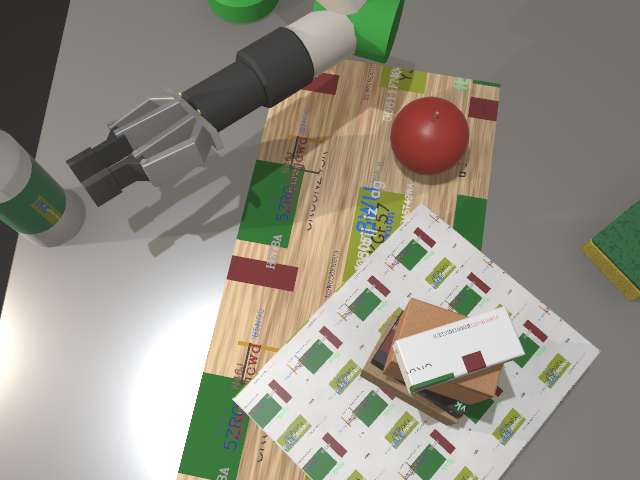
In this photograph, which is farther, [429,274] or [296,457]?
[429,274]

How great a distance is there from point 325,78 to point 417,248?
0.250m

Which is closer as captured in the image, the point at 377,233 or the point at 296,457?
the point at 296,457

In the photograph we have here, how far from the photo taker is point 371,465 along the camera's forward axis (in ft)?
1.609

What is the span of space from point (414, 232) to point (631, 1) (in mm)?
425

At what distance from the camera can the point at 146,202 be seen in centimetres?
65.0

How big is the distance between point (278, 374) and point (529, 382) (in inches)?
8.06

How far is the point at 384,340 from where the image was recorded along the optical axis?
0.457 metres

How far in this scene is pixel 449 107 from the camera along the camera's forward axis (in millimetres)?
604

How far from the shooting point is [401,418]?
1.645 feet

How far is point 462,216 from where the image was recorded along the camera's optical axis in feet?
2.101

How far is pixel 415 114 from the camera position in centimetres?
60.1

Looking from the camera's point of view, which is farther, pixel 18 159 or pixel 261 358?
pixel 261 358

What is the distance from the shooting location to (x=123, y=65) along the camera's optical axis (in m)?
0.705

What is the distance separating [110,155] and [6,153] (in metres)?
0.080

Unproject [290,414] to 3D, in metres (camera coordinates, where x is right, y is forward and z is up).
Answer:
(-0.024, 0.503, -0.140)

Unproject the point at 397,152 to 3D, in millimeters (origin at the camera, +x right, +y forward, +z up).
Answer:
(77, 619, 86)
